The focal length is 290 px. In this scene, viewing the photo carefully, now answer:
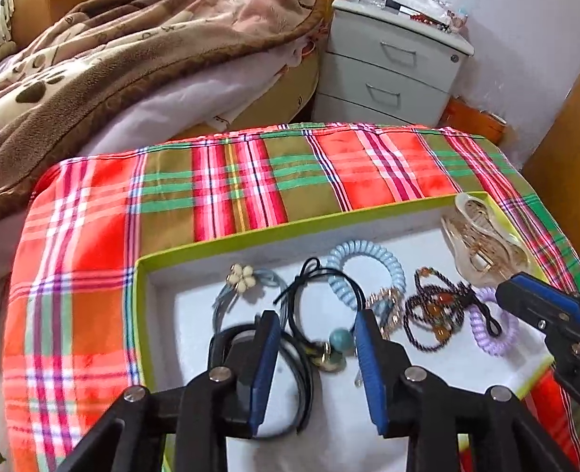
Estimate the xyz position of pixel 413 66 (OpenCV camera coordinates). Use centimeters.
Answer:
(33.0, -47.2, 65.2)

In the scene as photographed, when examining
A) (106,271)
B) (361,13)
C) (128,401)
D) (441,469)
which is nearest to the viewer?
(441,469)

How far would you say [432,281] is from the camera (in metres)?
0.190

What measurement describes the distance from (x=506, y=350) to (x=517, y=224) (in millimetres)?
156

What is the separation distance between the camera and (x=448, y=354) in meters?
0.158

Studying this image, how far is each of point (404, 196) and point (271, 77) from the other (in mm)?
472

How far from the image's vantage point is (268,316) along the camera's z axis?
4.56 inches

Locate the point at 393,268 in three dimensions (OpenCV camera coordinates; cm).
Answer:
(7.1, 2.2, 19.0)

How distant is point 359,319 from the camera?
0.363 ft

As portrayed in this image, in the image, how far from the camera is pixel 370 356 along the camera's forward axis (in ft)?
0.288

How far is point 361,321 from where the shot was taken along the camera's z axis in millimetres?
108

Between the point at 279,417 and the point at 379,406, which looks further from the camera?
the point at 279,417

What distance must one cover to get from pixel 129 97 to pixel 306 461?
0.438 meters

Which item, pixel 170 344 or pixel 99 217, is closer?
pixel 170 344

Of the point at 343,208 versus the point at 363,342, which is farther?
the point at 343,208

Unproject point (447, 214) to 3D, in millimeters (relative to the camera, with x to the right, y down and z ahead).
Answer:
(125, -18, 207)

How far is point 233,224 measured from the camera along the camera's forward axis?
20.1 centimetres

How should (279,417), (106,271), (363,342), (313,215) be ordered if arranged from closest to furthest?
(363,342), (279,417), (106,271), (313,215)

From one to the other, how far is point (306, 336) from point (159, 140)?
0.356 meters

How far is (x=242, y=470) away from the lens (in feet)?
0.366

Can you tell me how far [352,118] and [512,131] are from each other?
29.66 inches

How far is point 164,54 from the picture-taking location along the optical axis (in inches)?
14.80
